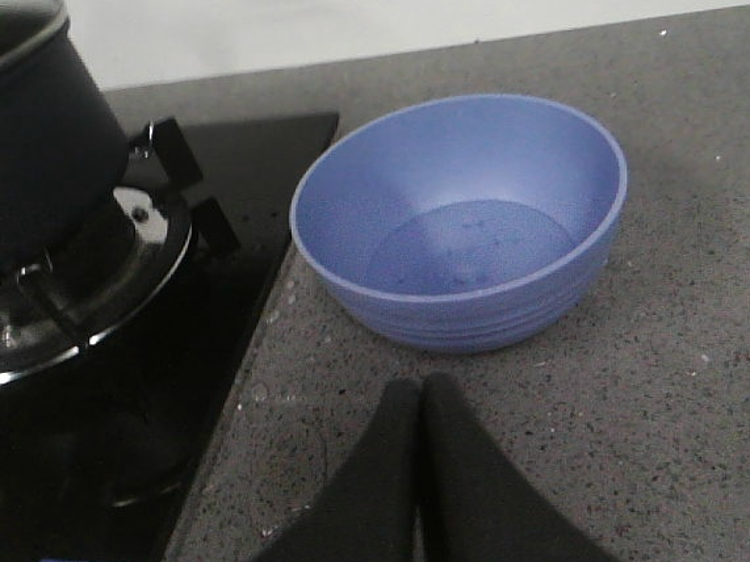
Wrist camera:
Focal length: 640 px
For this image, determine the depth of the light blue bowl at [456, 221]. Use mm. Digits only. 350
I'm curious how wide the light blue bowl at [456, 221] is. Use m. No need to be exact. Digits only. 0.14
